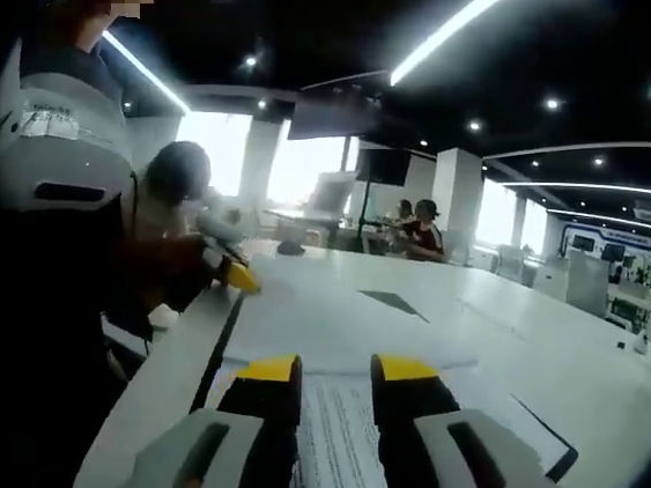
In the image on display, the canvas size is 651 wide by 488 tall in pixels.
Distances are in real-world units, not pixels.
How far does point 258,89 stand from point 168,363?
13.869ft

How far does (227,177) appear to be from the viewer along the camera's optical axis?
4334 millimetres

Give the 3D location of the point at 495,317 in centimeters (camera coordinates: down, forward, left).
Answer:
(16.6, 42.9, -37.7)

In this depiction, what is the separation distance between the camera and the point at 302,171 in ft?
15.007

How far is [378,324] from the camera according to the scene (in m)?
0.361

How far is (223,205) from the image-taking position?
353 mm

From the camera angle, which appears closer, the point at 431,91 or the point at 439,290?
the point at 439,290

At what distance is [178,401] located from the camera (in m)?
0.138

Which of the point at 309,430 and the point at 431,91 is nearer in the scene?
the point at 309,430

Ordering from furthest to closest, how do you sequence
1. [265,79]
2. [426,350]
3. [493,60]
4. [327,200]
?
[265,79]
[493,60]
[327,200]
[426,350]

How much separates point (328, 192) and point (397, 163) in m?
1.196

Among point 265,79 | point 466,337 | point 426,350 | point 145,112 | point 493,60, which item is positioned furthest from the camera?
point 145,112

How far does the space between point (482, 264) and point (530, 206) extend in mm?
3769

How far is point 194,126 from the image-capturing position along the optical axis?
4009 millimetres

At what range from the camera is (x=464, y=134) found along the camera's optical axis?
137.61 inches

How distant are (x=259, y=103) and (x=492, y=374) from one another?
4.657 m

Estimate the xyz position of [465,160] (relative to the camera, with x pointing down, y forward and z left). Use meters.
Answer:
(-1.631, 3.965, -2.701)

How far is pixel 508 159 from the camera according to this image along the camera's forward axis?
371.0cm

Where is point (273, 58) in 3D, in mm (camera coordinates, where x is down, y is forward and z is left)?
(-2476, 2509, 729)

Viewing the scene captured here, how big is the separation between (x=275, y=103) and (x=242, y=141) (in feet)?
3.378

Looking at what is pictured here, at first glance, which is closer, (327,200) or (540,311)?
(540,311)

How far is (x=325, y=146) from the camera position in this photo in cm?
452.5

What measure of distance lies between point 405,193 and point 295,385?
16.831ft
